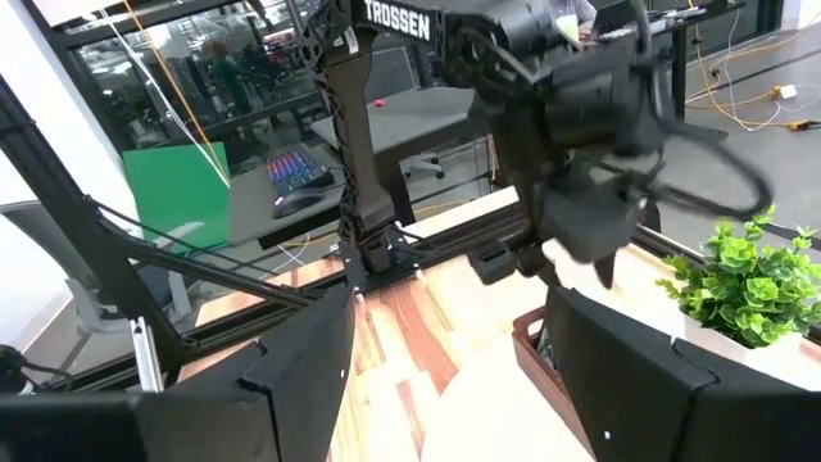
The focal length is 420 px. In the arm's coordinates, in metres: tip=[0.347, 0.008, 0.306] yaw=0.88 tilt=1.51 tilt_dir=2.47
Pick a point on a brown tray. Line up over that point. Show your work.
Brown tray: pixel (540, 372)
Going straight down, the gripper lands: below the picture
Gap right in the picture ≈ 0.033 m
Gap up in the picture ≈ 0.235 m
Picture right, in the arm's axes = (cos(yaw), sin(yaw)) = (cos(0.88), sin(0.88)) = (0.637, 0.771)
Picture up, in the arm's axes = (-sin(yaw), cos(yaw)) = (-0.771, 0.637)
Move = gap right × picture right + gap up × picture up = 0.033 × (0.637, 0.771) + 0.235 × (-0.771, 0.637) = (-0.160, 0.175) m
Goal = tip + move = (0.347, 0.008) + (-0.160, 0.175) = (0.187, 0.183) m
Length of the move = √((-0.160)² + 0.175²) = 0.237 m
Lined up already (within 0.02 m)? 0.237 ≥ 0.02, so no
